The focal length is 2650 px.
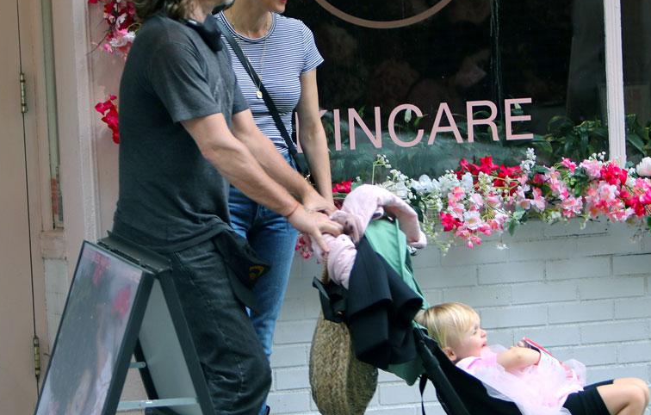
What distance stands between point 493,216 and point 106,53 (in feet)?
5.96

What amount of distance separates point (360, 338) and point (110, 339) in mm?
1235

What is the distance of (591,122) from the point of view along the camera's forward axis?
11.8 metres

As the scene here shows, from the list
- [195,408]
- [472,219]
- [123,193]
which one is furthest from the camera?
[472,219]

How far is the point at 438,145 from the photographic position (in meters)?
11.5

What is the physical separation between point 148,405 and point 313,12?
4.34 m

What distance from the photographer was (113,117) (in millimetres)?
10430

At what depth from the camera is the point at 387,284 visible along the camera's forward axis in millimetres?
7933

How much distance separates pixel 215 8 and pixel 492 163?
3.18 metres

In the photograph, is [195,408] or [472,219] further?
[472,219]

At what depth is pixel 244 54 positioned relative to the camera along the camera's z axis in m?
9.66

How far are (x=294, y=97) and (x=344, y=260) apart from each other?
2.08 meters

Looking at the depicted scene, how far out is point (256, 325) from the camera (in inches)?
386

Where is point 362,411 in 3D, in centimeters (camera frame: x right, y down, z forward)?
(12, 66, 864)

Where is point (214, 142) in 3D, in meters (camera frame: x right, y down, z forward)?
(-0.33, -0.19, 7.95)

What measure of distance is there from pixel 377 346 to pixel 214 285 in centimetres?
57

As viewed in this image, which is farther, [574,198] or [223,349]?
[574,198]

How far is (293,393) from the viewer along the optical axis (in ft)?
36.8

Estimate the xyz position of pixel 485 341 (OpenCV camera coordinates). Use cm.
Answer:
(52, 44, 861)

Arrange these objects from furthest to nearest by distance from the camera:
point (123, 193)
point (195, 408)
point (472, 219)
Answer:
point (472, 219) → point (123, 193) → point (195, 408)

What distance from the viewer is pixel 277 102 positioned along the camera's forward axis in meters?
9.91

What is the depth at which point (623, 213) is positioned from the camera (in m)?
11.4

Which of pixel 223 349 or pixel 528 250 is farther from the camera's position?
pixel 528 250
